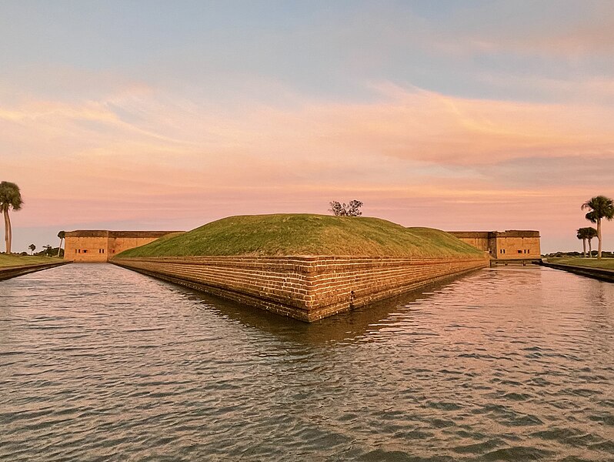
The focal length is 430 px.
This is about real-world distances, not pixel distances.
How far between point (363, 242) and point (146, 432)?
105ft

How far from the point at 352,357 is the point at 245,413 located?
3690mm

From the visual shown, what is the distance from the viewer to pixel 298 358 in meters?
9.02

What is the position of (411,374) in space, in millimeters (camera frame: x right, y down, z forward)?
(1893, 2606, 7797)

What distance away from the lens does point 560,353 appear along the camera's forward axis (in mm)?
9492

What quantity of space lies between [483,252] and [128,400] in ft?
253

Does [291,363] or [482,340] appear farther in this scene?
[482,340]

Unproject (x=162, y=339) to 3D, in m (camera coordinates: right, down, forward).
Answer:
(-3.69, 2.76, 10.97)

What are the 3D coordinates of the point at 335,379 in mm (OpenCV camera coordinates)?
(505, 2594, 7520)

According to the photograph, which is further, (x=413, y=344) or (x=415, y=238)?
(x=415, y=238)

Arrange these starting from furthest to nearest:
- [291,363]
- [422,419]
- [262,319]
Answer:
[262,319] > [291,363] > [422,419]

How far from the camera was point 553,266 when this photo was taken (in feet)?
216

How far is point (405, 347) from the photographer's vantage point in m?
10.1

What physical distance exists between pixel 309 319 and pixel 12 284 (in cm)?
2357

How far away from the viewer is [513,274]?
4400 centimetres

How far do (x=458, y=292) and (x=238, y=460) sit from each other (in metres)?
22.1

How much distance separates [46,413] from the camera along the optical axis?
19.4 feet

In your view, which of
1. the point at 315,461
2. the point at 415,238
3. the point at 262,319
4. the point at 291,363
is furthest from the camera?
the point at 415,238

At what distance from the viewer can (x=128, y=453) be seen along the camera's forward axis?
15.6 ft

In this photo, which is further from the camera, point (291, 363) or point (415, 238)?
point (415, 238)

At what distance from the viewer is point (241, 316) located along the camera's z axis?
15062mm

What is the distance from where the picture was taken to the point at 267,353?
9.41 metres

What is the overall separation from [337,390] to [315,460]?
2309 millimetres
